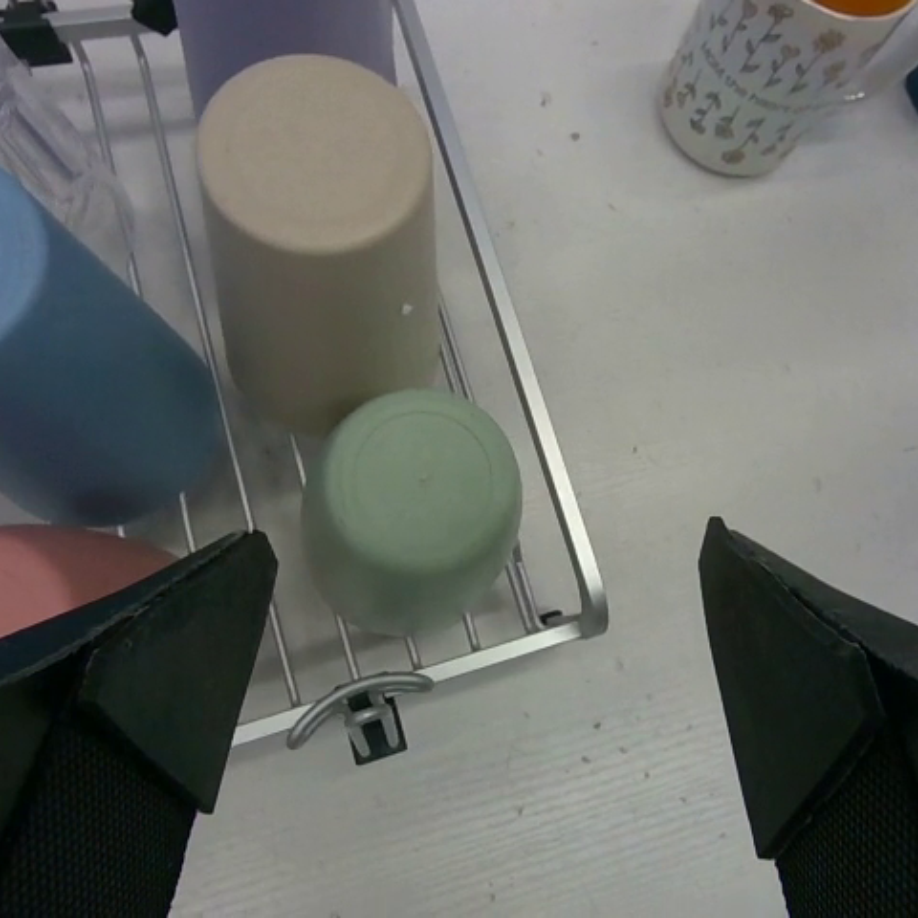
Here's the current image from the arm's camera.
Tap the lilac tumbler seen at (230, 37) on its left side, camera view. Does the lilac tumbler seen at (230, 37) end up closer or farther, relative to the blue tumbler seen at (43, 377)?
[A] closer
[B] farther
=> [B]
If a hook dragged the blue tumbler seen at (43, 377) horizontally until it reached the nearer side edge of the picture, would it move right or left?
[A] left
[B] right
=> [A]
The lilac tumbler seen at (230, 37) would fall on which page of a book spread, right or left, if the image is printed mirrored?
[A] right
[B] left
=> [A]
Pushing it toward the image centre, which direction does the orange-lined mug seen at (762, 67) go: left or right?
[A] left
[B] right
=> [A]
